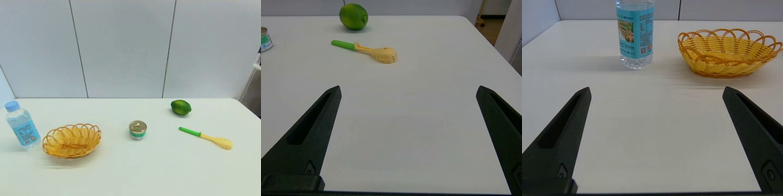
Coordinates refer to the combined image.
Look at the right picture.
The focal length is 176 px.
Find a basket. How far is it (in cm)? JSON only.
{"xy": [727, 51], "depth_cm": 36.3}
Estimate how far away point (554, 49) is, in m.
0.420
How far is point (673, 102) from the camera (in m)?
0.270
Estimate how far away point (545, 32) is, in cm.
51.1
